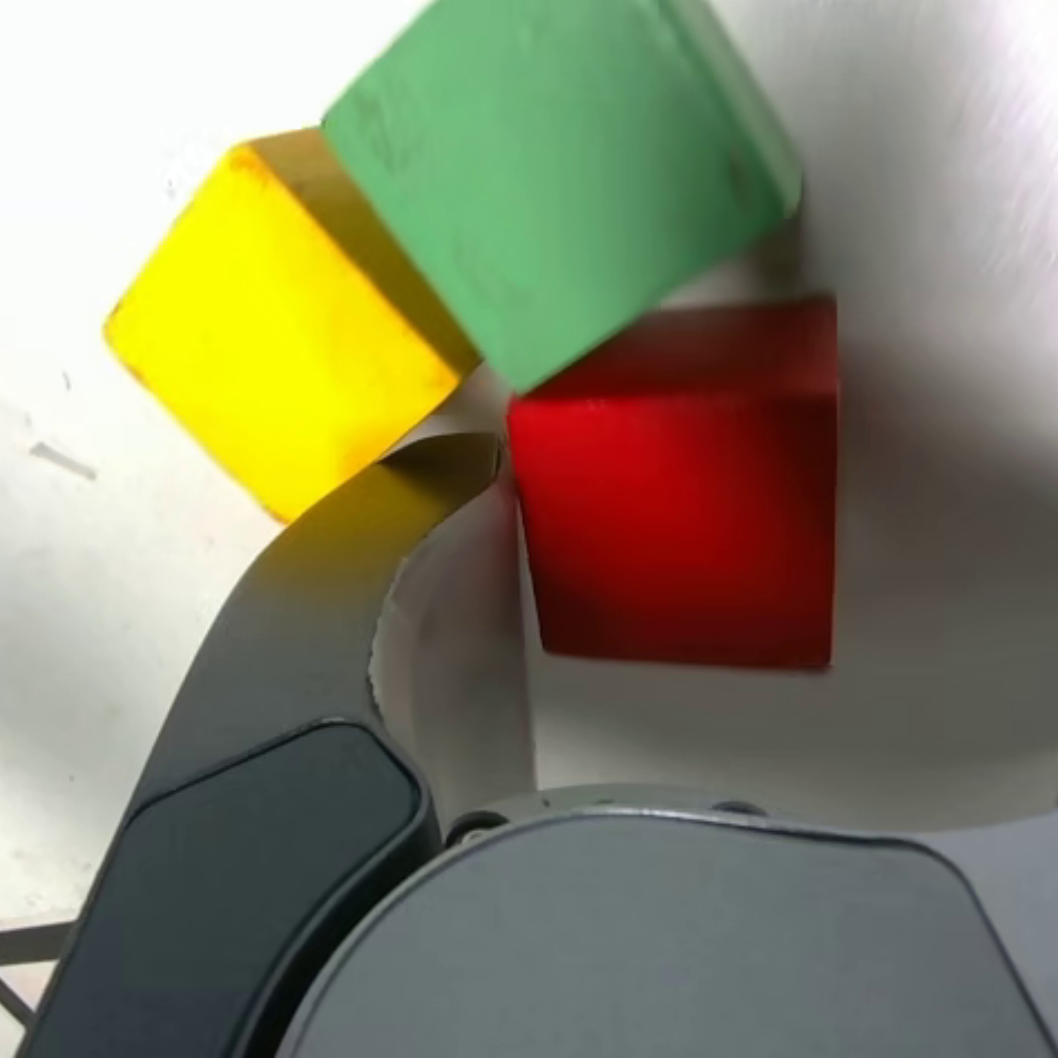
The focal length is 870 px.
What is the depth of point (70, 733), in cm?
25.1
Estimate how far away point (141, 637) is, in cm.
21.9
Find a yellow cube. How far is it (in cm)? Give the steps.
Location: (280, 322)
Edge pixels: (187, 209), (391, 442)
Apparent size = √((391 − 187)² + (442 − 209)²) = 310 px
Real size ≈ 3.9 cm
Depth = focal length × real size ÷ apparent size = 870 × 3.9 ÷ 310 = 10.9 cm
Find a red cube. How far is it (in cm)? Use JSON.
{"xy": [677, 460], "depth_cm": 11.0}
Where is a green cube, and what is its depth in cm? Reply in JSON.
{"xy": [568, 148], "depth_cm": 9.5}
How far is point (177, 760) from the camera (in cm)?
7.3
